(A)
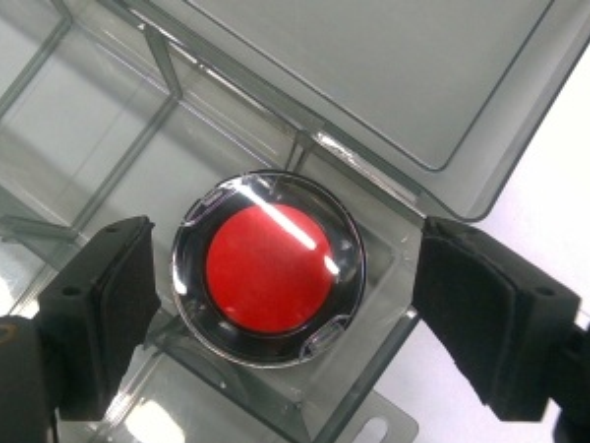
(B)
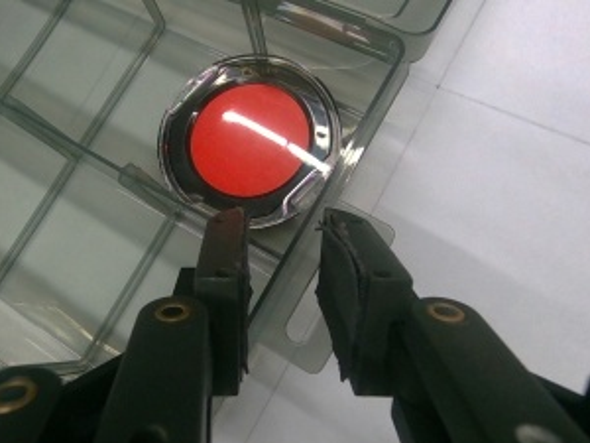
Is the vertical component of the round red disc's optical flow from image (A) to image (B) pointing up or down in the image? Up
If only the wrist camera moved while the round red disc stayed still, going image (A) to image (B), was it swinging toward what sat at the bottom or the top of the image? The bottom
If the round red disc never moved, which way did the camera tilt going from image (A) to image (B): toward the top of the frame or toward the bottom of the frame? Toward the bottom of the frame
